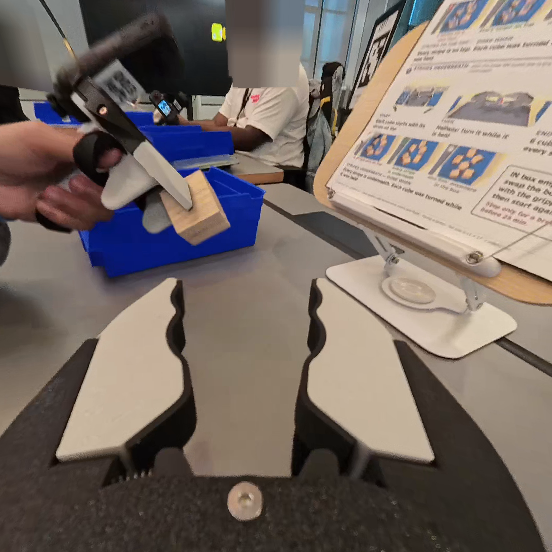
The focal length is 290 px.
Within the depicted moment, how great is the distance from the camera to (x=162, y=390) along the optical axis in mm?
68

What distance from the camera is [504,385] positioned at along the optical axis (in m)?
0.318

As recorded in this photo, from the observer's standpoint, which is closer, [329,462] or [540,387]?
[329,462]

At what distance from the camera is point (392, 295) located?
43.7cm

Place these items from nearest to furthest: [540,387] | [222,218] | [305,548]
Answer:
[305,548] < [222,218] < [540,387]

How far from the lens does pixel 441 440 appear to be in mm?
63

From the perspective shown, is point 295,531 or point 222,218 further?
point 222,218

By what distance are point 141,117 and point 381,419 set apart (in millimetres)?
1851

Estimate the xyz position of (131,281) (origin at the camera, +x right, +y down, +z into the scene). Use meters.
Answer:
(-0.222, 0.013, 0.418)

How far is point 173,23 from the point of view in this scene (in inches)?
130.67

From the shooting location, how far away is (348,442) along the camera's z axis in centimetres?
6.2

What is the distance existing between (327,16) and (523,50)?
651.3cm

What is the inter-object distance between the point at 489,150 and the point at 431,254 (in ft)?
0.338

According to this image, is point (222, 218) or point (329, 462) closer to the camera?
point (329, 462)

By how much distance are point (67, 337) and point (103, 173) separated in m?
0.202

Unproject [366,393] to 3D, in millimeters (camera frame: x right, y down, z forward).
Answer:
(22, 31, 73)

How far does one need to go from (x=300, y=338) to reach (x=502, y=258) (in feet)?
0.662

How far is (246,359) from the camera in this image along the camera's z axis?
1.017 ft

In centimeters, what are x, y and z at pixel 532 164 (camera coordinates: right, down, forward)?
(21.2, -8.9, 27.5)

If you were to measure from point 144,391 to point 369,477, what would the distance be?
56 millimetres

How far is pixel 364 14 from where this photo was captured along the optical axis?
5.600m

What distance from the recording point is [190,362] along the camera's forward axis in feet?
0.972

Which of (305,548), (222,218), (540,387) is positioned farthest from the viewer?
(540,387)
